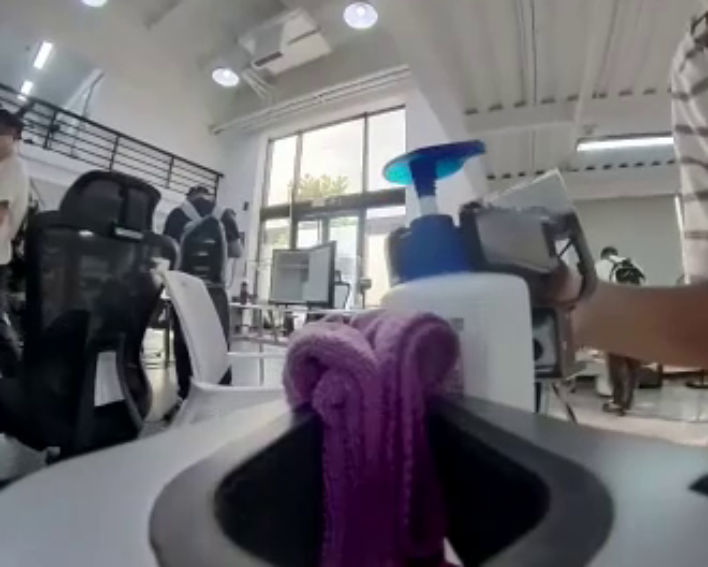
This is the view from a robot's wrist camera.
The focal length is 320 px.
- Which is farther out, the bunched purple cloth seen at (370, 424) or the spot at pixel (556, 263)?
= spot at pixel (556, 263)
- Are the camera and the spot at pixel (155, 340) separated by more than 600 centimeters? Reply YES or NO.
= NO
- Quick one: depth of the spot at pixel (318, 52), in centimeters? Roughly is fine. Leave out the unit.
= 478
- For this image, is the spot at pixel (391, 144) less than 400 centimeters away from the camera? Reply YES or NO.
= NO
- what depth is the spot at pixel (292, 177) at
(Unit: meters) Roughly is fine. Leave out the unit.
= 6.31
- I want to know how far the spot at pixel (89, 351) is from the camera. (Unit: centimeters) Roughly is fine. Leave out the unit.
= 80
